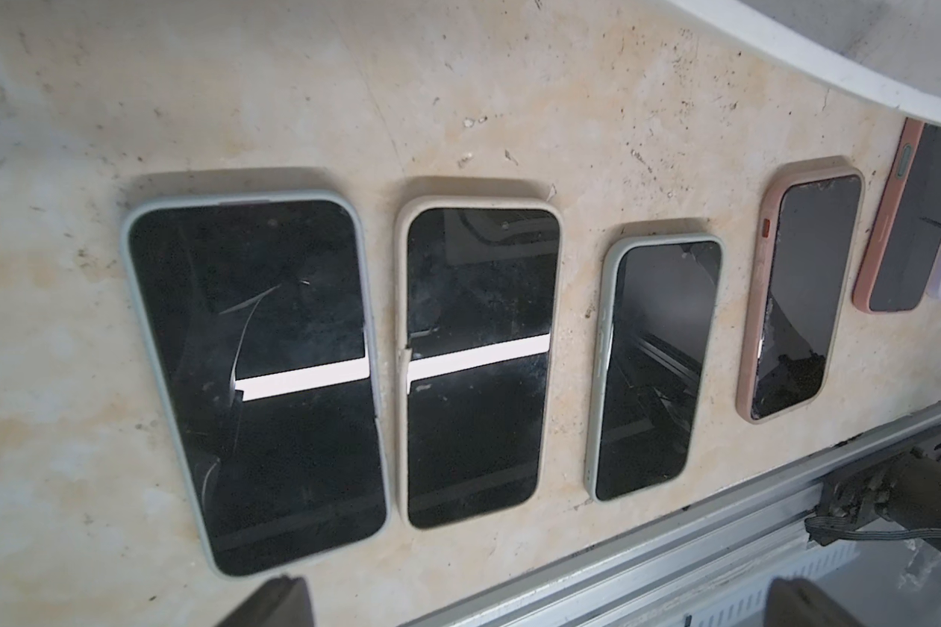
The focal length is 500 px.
Tell me how much farther the gripper must advance to line up with the phone @ x=662, y=271. Report lengths in cm.
Answer: 17.3 cm
Is the robot's tool lined up with the phone @ x=662, y=271, allowing 4.4 cm of error? Answer yes or no.
Answer: no
